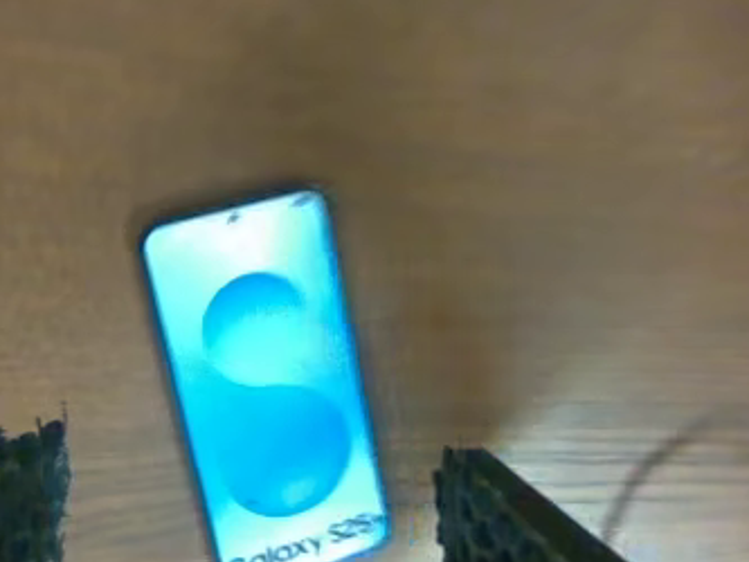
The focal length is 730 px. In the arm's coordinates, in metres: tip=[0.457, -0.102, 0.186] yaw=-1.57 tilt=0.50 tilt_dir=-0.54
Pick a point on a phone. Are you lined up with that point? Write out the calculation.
Phone: at (244, 268)
Spot straight below the gripper: (129, 295)
Gap right in the image ≈ 0.044 m
Gap up in the image ≈ 0.011 m
Image right, in the arm's axes = (cos(yaw), sin(yaw)) = (cos(-1.57), sin(-1.57)) = (0.001, -1.000)
Image up, in the arm's axes = (-sin(yaw), cos(yaw)) = (1.000, 0.001)
Move = gap right * image right + gap up * image up = 0.044 * (0.001, -1.000) + 0.011 * (1.000, 0.001) = (0.011, -0.044) m
Target = tip + move = (0.457, -0.102) + (0.011, -0.044) = (0.468, -0.146) m
Distance to move = sqrt(0.011^2 + (-0.044)^2) = 0.045 m
Lined up (within 0.02 m)? 0.045 >= 0.02, so no
